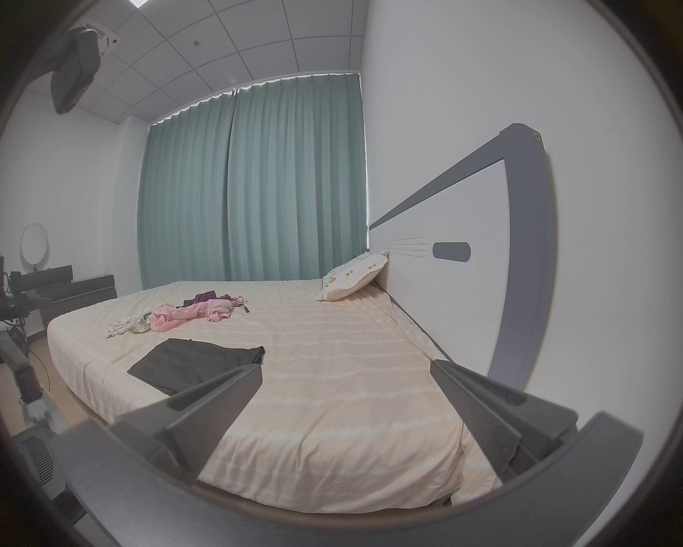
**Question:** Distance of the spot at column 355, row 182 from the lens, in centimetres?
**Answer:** About 184.7 centimetres from the camera.

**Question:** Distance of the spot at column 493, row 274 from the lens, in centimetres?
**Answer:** About 24.4 centimetres from the camera.

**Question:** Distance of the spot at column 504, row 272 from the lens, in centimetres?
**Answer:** About 21.9 centimetres from the camera.

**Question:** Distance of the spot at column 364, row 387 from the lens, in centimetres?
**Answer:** About 33.7 centimetres from the camera.

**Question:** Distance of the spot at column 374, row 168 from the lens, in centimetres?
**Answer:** About 133.0 centimetres from the camera.

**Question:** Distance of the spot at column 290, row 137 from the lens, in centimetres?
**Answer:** About 174.3 centimetres from the camera.

